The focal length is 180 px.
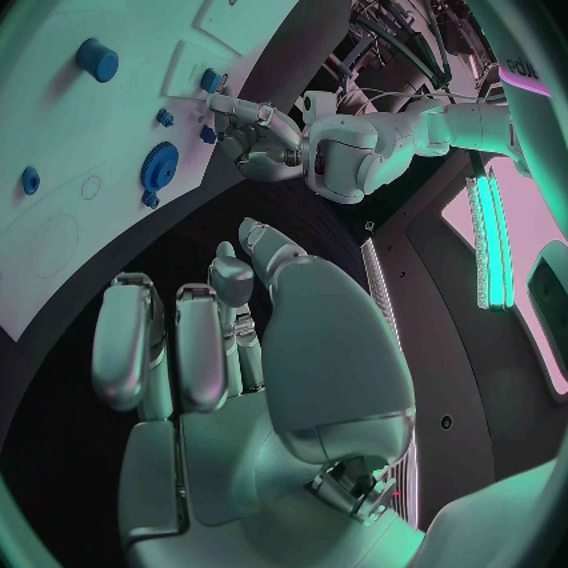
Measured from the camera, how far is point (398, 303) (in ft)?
5.98

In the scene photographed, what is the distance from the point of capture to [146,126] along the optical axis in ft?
0.42

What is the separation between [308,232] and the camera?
1.92 m

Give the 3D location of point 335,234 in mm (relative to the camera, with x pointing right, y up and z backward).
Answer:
(727, 563, -2462)

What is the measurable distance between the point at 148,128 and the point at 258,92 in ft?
0.85

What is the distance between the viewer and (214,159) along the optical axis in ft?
1.12

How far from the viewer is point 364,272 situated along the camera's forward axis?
266.2cm

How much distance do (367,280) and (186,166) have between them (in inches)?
107.94

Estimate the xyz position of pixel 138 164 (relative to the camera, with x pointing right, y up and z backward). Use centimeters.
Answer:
(-17.3, 11.7, -15.3)

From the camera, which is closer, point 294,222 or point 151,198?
point 151,198

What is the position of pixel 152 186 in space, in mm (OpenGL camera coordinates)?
(-174, 107, -188)

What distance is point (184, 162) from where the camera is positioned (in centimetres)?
24.6

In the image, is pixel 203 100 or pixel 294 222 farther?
pixel 294 222

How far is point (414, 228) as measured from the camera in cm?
214.4

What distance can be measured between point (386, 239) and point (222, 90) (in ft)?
9.57

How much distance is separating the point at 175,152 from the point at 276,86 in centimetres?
30.5

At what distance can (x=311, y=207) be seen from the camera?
7.460 ft

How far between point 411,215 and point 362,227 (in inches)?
32.94

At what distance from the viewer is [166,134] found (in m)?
0.17

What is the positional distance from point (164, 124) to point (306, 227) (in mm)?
1861
